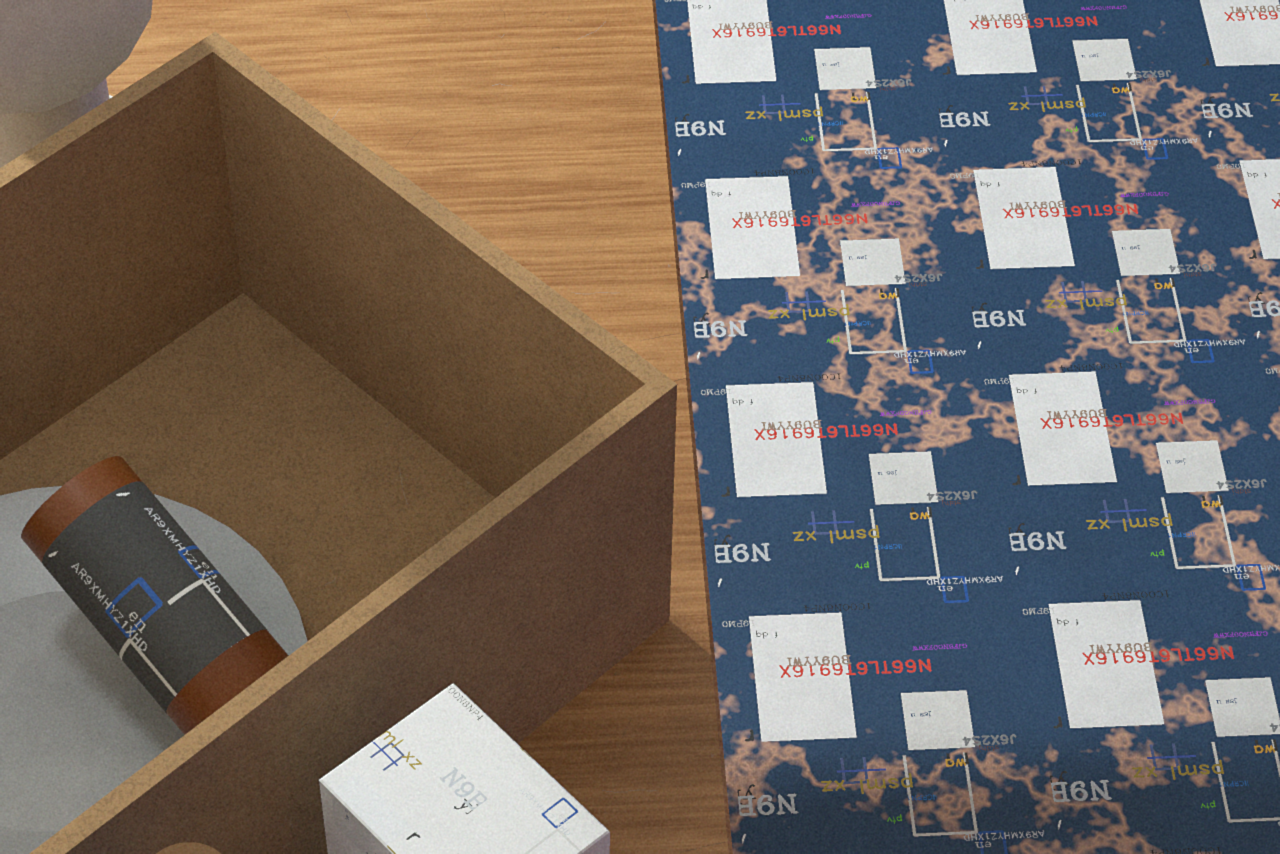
lens-to-bottle at pixel (150, 592) distance = 1.38 m
the spot at pixel (932, 495) depth estimate = 2.36 m
the spot at pixel (557, 151) or the spot at pixel (195, 562) farther away = the spot at pixel (557, 151)
depth reading for the spot at pixel (198, 507) = 1.52 m
the spot at pixel (557, 151) → the bottle at pixel (150, 592) length = 0.40 m
